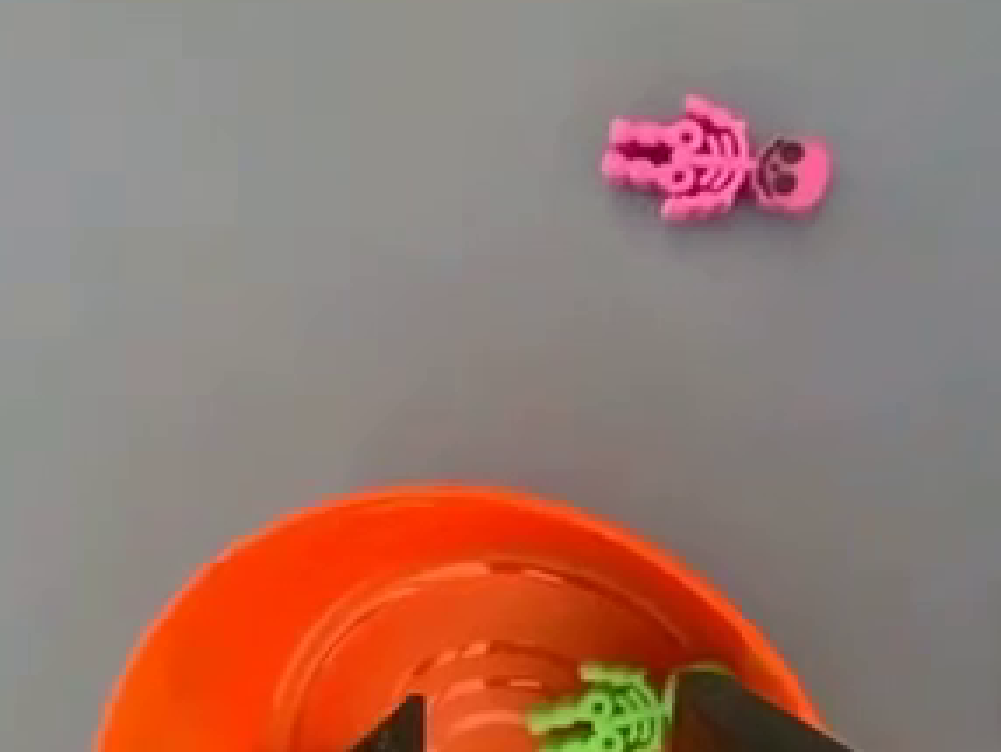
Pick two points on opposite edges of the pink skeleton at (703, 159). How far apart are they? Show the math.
True size ~ 3.5 cm
Edges: (600, 159), (831, 159)
Apparent size = 831 - 600 = 231 px
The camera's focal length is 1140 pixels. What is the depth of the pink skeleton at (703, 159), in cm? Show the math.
Depth = focal length * true size / apparent size = 1140 * 3.5 / 231 = 17.3 cm
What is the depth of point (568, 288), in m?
0.194
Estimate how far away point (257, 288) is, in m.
0.209
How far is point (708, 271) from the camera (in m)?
0.188
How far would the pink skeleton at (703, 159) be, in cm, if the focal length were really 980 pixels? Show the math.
Depth = focal length * true size / apparent size = 980 * 3.5 / 231 = 14.8 cm
